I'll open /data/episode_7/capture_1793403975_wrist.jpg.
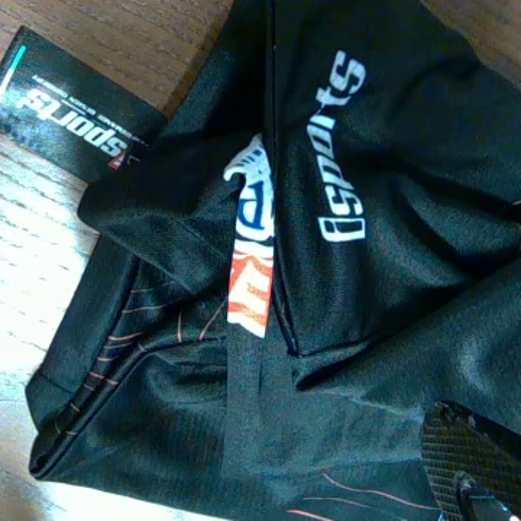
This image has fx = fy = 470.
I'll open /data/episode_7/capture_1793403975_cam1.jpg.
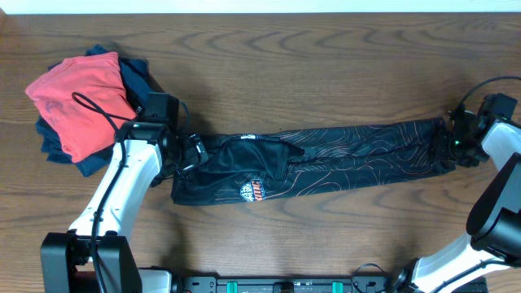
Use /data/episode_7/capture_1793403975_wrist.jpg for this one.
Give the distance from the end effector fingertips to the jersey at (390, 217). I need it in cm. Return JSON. {"estimate_cm": 8.9}
